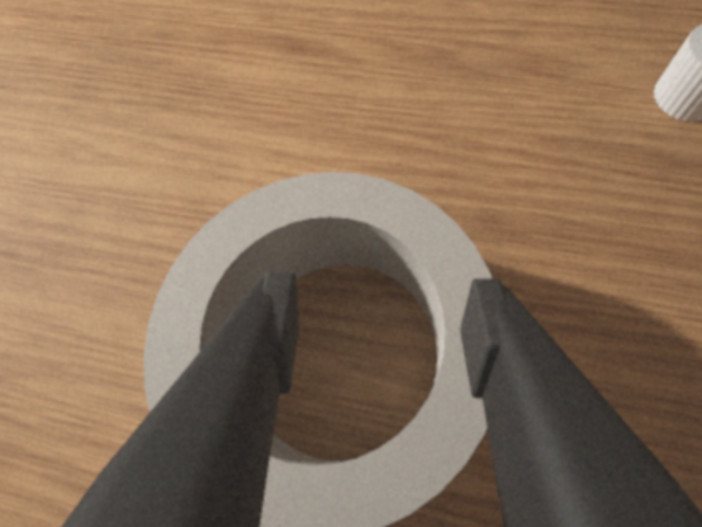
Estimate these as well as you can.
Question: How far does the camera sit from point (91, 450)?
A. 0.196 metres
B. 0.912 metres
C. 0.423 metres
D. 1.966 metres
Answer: A

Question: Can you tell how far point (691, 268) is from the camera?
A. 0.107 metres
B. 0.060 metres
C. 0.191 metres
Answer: C

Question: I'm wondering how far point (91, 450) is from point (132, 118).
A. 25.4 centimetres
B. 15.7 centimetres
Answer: B

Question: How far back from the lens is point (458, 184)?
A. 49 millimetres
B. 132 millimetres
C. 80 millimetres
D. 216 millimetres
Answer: D

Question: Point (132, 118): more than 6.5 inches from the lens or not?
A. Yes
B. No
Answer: A

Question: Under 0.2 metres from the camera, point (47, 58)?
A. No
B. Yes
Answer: A

